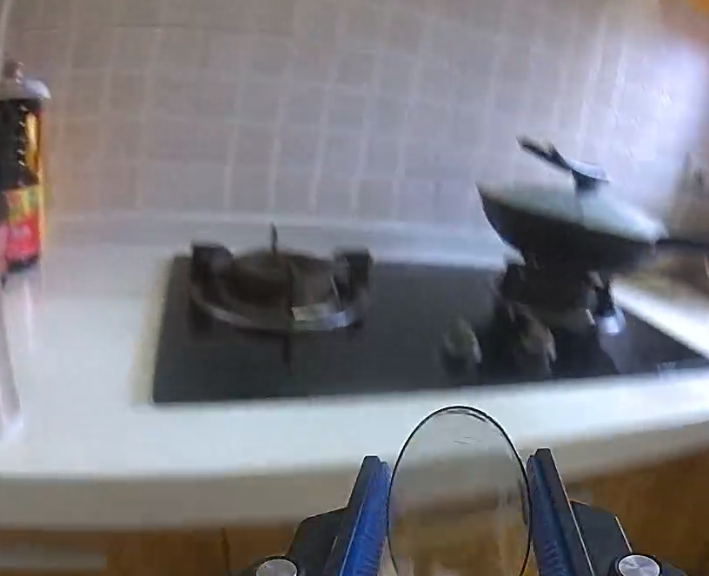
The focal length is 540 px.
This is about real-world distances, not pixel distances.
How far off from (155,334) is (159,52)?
492 mm

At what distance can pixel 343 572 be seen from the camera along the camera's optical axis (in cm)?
7.7

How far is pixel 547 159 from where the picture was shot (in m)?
0.68

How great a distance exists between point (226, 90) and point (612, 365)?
70.6 centimetres

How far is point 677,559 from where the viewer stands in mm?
651

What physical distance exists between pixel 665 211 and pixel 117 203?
1182 millimetres

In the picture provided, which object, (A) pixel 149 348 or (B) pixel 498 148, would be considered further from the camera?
(B) pixel 498 148

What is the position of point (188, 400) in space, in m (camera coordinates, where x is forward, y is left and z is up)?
(0.423, 0.140, -0.089)

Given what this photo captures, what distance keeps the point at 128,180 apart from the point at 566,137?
2.715 feet

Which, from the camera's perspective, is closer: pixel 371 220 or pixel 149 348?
pixel 149 348

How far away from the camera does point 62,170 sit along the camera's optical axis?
2.557 ft

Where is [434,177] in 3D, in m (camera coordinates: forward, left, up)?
(0.961, -0.143, 0.204)

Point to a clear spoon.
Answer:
(460,526)

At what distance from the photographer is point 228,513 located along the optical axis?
0.36 metres

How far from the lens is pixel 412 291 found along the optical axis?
0.75 meters

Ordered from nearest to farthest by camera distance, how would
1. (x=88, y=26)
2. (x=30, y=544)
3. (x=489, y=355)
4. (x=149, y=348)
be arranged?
(x=30, y=544) < (x=149, y=348) < (x=489, y=355) < (x=88, y=26)

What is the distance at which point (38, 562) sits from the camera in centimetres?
33.9

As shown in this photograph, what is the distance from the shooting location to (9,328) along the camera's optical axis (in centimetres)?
50.1
